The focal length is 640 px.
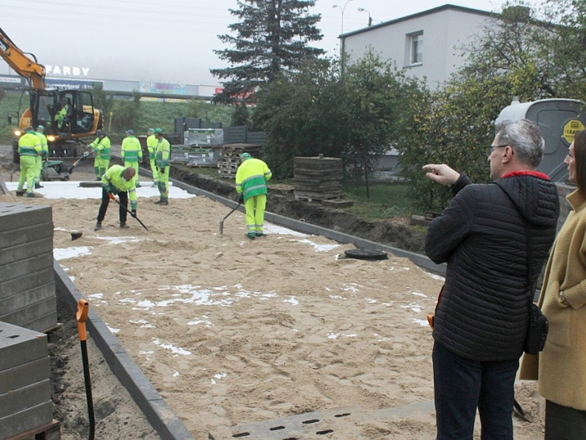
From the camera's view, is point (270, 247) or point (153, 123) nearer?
point (270, 247)

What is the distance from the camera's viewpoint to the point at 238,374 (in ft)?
16.6

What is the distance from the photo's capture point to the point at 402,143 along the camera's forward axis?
496 inches

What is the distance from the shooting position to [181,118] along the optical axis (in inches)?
1256

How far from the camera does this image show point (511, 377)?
2782 mm

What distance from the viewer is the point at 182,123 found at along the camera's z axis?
31.5m

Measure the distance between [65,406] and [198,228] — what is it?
8.07m

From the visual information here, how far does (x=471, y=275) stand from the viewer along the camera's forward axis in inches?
104

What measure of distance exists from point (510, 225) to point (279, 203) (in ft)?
42.5

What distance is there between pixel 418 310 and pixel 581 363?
4398 mm

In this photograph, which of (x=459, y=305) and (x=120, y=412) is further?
(x=120, y=412)

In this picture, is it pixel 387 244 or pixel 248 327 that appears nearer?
pixel 248 327

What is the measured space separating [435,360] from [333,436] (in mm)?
1231

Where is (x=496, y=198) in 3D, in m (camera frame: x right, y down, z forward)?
(0.85, -0.09, 2.61)

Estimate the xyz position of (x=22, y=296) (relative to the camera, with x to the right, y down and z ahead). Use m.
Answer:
(-2.28, 0.64, 5.43)

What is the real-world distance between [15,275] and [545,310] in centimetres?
424

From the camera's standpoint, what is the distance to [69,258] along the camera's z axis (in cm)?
938

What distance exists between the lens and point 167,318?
6522 millimetres

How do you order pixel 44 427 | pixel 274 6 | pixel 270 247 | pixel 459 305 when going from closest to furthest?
pixel 459 305, pixel 44 427, pixel 270 247, pixel 274 6

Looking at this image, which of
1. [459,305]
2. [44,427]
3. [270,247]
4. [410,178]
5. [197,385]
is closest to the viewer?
[459,305]

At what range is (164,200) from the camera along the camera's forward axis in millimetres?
15889

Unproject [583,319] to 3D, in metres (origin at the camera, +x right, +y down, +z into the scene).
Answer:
(1.24, 0.43, 2.68)

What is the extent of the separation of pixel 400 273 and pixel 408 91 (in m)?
8.65
